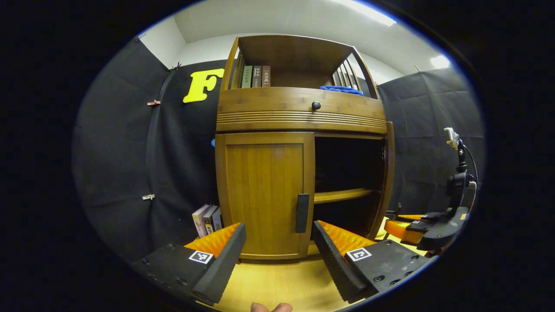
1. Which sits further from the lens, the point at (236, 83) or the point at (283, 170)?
It's the point at (236, 83).
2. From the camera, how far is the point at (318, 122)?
Close to 14.8 inches.
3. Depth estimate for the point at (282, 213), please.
Approximately 15.5 inches.
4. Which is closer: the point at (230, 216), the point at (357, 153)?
The point at (230, 216), I think.
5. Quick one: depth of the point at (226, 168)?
Looks like 14.7 inches.
